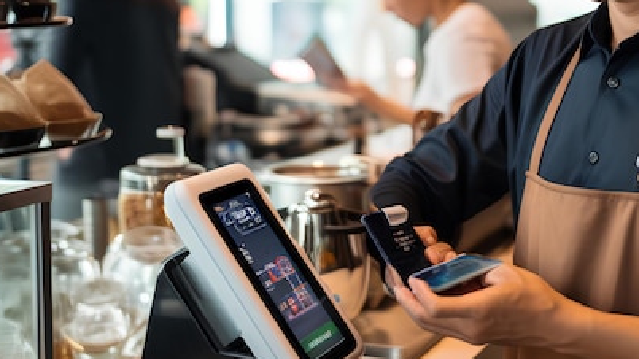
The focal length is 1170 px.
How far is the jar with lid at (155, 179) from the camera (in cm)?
214.8
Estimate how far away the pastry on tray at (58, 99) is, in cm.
177.5
